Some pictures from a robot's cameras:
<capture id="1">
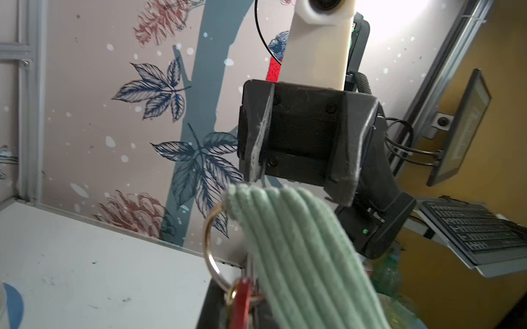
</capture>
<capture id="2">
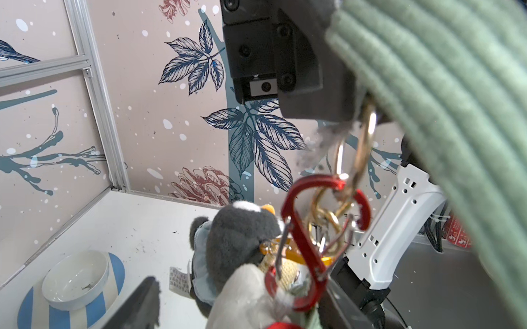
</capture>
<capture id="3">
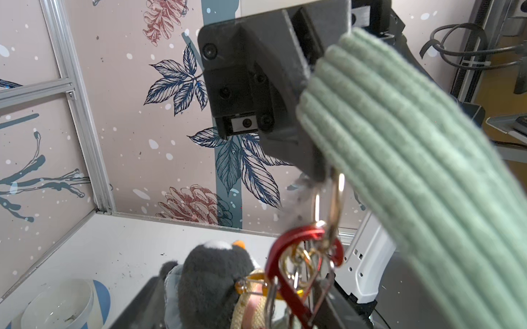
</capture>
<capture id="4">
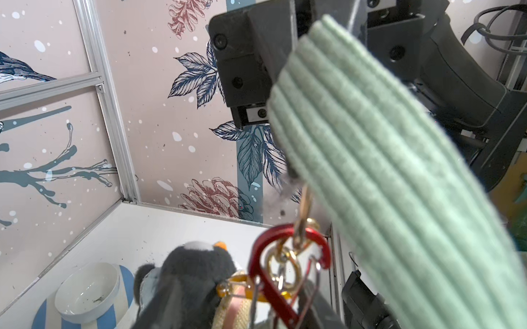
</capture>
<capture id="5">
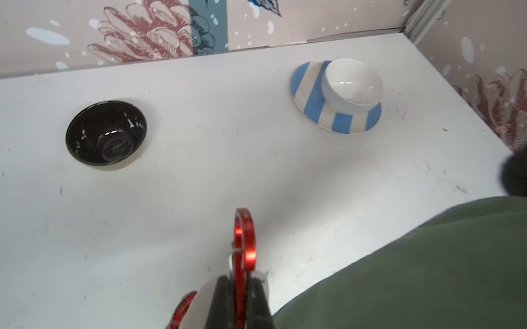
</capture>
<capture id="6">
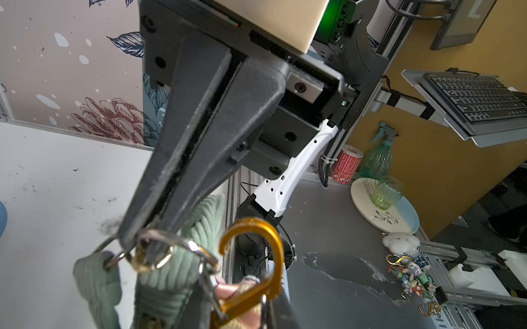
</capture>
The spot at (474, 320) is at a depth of 0.64 m.
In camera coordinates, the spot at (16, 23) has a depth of 0.53 m.
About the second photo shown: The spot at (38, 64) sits 0.54 m from the camera.
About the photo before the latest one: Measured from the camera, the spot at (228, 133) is 0.46 m away.
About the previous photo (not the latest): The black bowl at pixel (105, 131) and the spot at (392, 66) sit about 0.68 m from each other.
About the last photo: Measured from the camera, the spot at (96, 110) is 0.69 m away.
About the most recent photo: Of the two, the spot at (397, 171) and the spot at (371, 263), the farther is the spot at (397, 171).
